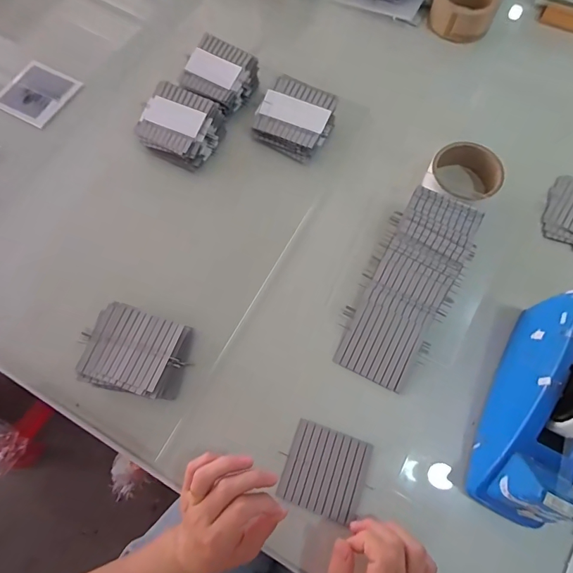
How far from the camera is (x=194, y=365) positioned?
17.62 inches

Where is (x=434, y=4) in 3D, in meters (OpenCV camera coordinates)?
(0.227, -0.433, 0.625)

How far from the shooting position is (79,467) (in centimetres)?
106.1

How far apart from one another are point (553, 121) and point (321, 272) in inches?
16.39

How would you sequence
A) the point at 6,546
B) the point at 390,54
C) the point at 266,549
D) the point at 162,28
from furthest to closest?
1. the point at 162,28
2. the point at 6,546
3. the point at 390,54
4. the point at 266,549

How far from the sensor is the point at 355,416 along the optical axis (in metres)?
0.432

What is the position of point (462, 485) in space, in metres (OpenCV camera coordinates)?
(0.175, 0.197, 0.404)

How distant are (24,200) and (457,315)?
1.775ft

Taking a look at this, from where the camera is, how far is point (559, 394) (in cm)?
35.6

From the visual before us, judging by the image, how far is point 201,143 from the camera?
1.745ft

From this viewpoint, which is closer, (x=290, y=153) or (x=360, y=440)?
(x=360, y=440)

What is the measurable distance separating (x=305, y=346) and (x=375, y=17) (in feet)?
1.760

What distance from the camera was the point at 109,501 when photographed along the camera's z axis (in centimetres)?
109.2

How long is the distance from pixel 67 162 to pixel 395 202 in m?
0.437

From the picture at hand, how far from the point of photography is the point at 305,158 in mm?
548

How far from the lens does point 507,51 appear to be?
2.061 ft

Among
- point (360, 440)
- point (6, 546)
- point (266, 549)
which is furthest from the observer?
point (6, 546)

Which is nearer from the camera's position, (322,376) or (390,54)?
(322,376)

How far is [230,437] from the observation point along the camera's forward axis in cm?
43.1

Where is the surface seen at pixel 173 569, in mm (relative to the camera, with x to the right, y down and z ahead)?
(-102, 256, 368)

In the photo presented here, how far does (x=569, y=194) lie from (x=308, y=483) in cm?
47.7

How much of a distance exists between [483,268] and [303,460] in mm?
288

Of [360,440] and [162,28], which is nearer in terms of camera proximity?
[360,440]
